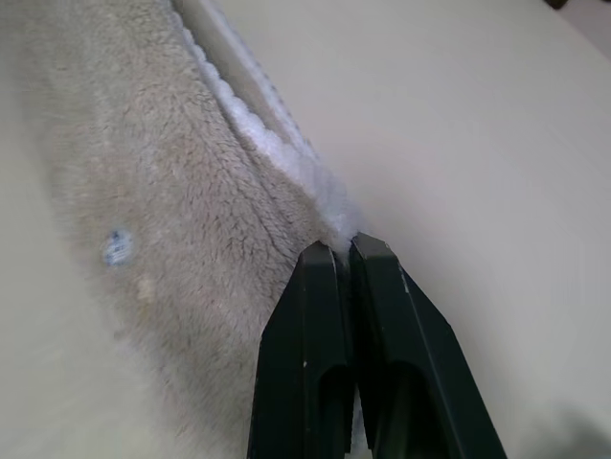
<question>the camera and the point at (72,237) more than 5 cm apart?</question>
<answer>Yes.</answer>
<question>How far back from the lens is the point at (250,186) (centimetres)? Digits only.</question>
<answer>10.1</answer>
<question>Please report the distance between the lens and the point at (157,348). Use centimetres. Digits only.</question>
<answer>10.6</answer>
